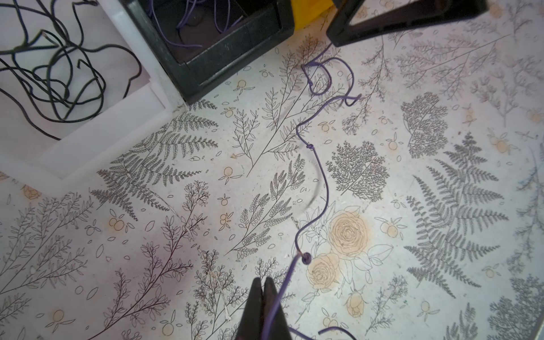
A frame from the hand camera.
Q1. At what distance from the camera does the point at (400, 314) appear? I need it in m. Digits only.
A1. 0.166

Q2. Measured from the camera, is the point at (250, 157) farther than the point at (273, 293)?
A2. yes

Q3. depth from camera for the point at (218, 274)
I need it in m. Digits only.
A3. 0.164

Q4. Estimate the distance that separates the point at (463, 187) and the point at (340, 314). I need it in m. Digits only.
A4. 0.166

Q5. How far into the scene is the point at (340, 314), counting from the camera? I need it in m. Digits only.
A5. 0.164

Q6. camera to the point at (463, 187) distance pls
I need it in m. Digits only.
A6. 0.187

